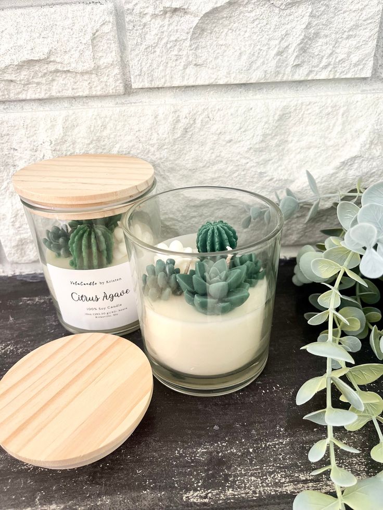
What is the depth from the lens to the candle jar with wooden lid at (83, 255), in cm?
41.4
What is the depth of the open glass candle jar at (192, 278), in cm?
35.6
